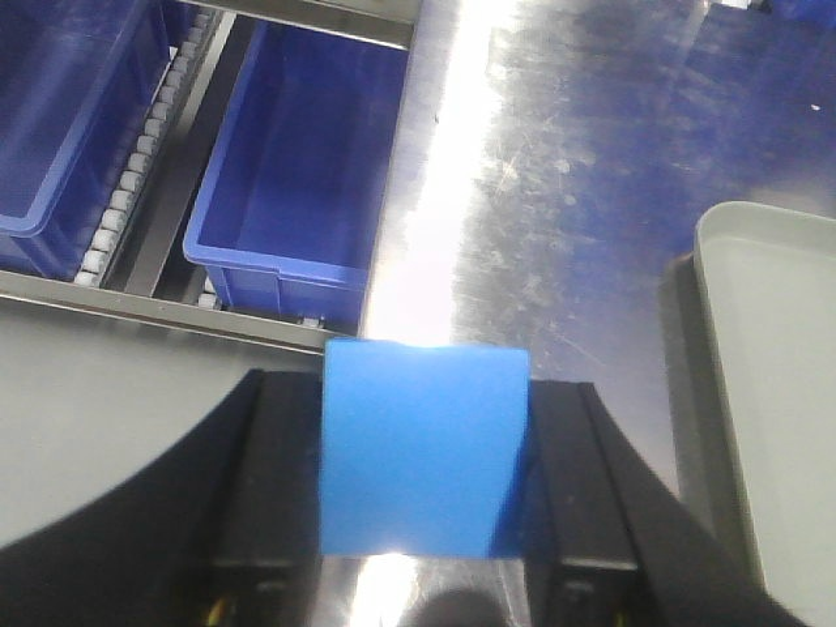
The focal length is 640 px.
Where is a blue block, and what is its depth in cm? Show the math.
Pixel: (425, 423)
Endpoints: (419, 553), (427, 348)
Apparent size = √((427 − 419)² + (553 − 348)²) = 205 px
Physical size ≈ 3.4 cm
Depth = focal length × physical size / apparent size = 640 × 3.4 / 205 = 10.6 cm
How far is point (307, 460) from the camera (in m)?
0.093
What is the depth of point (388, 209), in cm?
30.2
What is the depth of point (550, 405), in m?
0.108
